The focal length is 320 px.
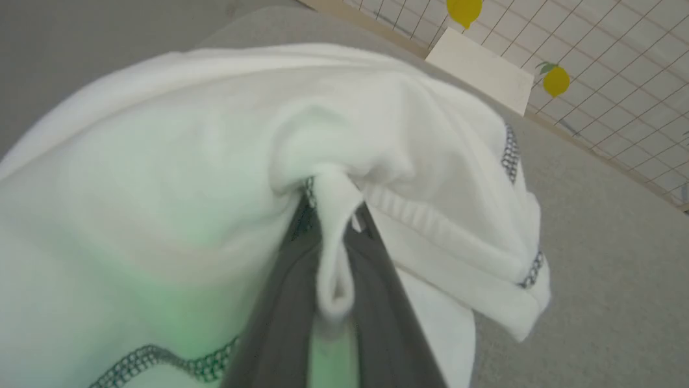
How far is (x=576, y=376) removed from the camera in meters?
0.177

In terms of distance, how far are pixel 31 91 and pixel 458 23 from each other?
2.988ft

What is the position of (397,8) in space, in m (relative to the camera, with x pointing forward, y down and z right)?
(0.725, -0.438, 0.126)

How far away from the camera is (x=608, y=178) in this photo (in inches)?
10.68

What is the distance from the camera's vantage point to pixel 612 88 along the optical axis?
64.4cm

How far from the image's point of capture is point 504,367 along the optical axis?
0.554ft

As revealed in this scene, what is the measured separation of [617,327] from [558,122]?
0.693 metres

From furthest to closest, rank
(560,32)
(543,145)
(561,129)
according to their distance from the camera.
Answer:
(561,129) > (560,32) > (543,145)

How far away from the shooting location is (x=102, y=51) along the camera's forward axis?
0.641 metres

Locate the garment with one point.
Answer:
(153, 163)

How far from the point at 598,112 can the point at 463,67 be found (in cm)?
31.4

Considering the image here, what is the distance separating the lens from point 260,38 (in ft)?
0.863

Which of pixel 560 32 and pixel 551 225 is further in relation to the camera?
pixel 560 32

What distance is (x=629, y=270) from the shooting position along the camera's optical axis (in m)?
0.223

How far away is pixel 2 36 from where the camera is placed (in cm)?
59.6

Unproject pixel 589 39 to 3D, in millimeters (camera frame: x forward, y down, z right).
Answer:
(600, -293, 466)

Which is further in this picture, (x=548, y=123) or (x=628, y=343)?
(x=548, y=123)

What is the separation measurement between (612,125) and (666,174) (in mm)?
171
